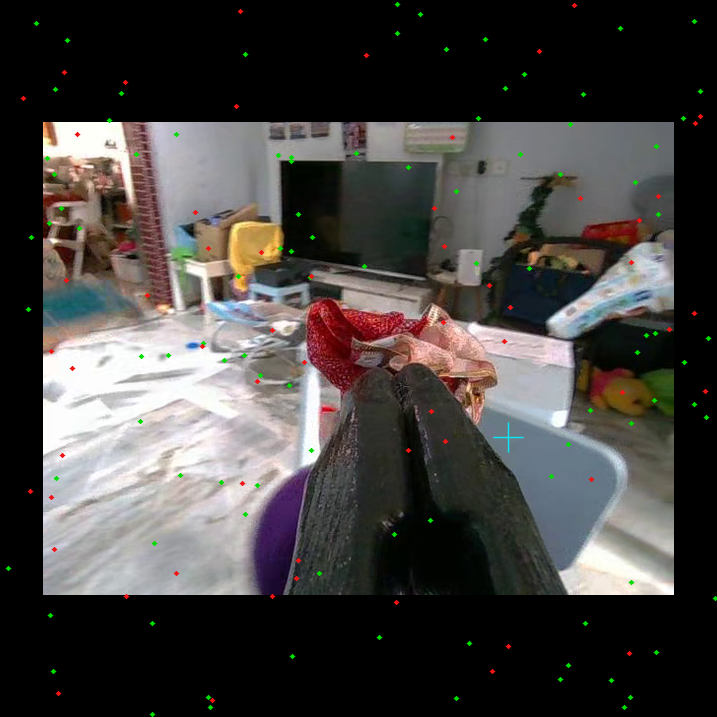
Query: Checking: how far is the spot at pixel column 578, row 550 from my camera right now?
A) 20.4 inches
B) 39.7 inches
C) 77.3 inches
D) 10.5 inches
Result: A) 20.4 inches
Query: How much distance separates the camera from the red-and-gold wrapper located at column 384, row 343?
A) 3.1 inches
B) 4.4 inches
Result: B) 4.4 inches
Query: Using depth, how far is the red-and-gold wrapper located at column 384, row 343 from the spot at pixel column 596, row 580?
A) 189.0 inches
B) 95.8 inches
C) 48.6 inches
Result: C) 48.6 inches
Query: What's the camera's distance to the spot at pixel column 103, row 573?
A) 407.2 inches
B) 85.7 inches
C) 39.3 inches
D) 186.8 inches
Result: C) 39.3 inches
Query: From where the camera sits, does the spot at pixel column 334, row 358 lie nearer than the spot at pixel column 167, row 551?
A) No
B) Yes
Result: B) Yes
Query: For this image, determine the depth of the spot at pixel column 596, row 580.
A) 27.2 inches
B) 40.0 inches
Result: B) 40.0 inches
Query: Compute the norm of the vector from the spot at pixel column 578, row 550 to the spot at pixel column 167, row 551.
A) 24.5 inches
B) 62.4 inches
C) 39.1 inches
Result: C) 39.1 inches
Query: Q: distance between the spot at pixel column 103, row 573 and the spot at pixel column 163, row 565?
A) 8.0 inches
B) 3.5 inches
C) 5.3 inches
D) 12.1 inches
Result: C) 5.3 inches
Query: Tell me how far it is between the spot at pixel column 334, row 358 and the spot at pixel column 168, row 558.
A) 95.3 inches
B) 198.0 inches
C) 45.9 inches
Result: C) 45.9 inches
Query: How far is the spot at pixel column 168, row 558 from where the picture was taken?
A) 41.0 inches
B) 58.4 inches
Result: A) 41.0 inches
